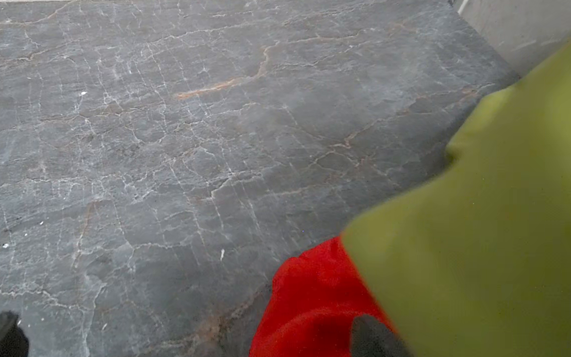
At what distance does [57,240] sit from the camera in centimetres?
17.9

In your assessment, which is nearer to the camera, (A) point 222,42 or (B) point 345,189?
(B) point 345,189

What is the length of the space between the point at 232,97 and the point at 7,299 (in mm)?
201

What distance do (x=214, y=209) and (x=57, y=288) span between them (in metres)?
0.100

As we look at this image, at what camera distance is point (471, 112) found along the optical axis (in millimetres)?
300

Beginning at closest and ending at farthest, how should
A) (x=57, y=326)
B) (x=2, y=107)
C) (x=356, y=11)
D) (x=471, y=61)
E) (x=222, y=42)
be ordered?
1. (x=57, y=326)
2. (x=2, y=107)
3. (x=222, y=42)
4. (x=471, y=61)
5. (x=356, y=11)

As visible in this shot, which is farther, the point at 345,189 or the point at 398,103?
the point at 398,103

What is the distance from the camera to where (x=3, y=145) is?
0.669ft

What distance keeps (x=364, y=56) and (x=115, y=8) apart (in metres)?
0.266

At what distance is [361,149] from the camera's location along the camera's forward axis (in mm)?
266

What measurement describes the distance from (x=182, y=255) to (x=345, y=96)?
0.182 meters

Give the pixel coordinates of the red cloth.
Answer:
(300, 355)

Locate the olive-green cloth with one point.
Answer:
(560, 225)

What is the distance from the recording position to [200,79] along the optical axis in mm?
281

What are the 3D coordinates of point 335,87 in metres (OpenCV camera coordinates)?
(0.039, -0.073, 0.302)

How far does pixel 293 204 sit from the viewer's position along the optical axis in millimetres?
228

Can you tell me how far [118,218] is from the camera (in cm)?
19.5

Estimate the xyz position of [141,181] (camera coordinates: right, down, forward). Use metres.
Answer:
(-0.096, 0.003, 0.213)

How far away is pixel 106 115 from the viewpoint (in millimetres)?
239
